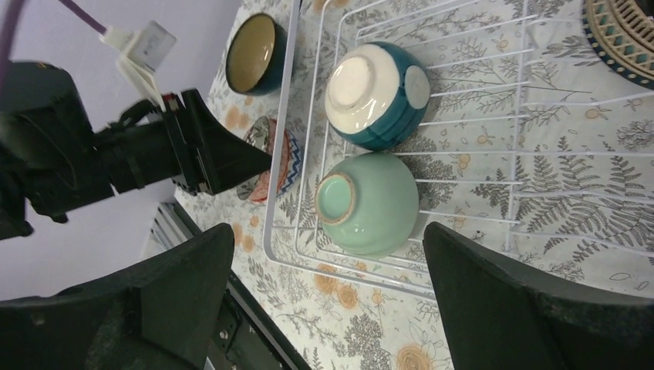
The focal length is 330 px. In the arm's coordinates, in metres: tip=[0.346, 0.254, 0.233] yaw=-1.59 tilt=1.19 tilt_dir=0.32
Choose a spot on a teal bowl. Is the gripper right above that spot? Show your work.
Teal bowl: at (366, 192)
Where the gripper would land: (485, 241)
Gap right in the picture ≈ -0.078 m
Gap up in the picture ≈ 0.047 m
Picture right, in the arm's axes = (cos(yaw), sin(yaw)) = (cos(-1.59), sin(-1.59)) = (-0.019, -1.000)
Picture up, in the arm's axes = (-sin(yaw), cos(yaw)) = (1.000, -0.019)
Move = gap right × picture right + gap up × picture up = -0.078 × (-0.019, -1.000) + 0.047 × (1.000, -0.019) = (0.048, 0.077) m
Goal = tip + move = (0.346, 0.254) + (0.048, 0.077) = (0.394, 0.331) m
Distance to move = √(0.048² + 0.077²) = 0.091 m
Lined up (within 0.02 m)? 0.091 ≥ 0.02, so no
